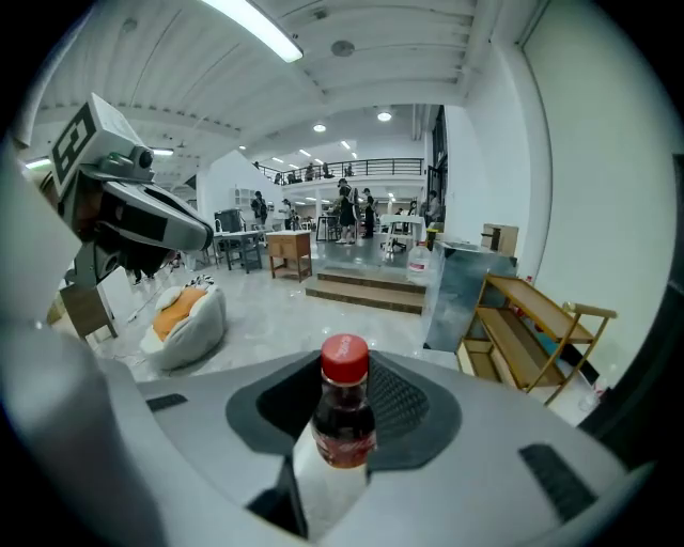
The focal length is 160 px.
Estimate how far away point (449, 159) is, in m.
2.40
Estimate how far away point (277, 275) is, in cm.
284.8
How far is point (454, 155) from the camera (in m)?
2.08
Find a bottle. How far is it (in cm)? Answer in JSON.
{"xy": [419, 256], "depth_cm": 189.9}
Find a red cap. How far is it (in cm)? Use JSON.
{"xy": [343, 352], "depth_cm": 10.1}
